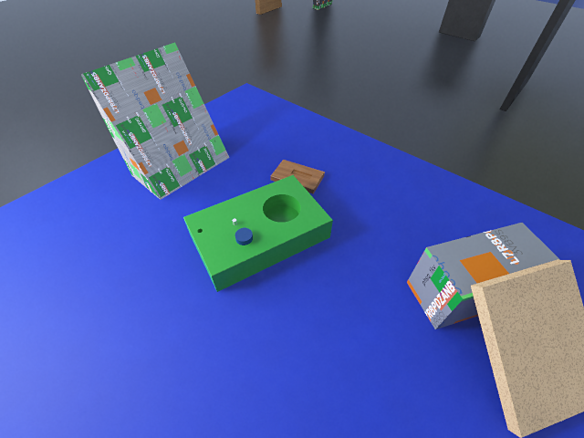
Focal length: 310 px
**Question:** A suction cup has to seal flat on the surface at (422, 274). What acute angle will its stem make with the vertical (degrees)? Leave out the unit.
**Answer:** 90

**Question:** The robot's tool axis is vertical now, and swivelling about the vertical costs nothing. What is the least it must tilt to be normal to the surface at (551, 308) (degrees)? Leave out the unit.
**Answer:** 36

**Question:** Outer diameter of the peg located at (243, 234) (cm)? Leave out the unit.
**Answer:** 1.9

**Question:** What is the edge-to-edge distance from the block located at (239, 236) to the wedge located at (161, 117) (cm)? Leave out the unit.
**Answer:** 8.4

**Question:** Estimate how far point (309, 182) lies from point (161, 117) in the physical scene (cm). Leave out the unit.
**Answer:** 22.4

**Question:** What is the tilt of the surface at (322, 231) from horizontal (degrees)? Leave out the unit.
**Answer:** 90

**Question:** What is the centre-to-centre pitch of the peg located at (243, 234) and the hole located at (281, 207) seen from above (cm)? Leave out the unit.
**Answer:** 6.4

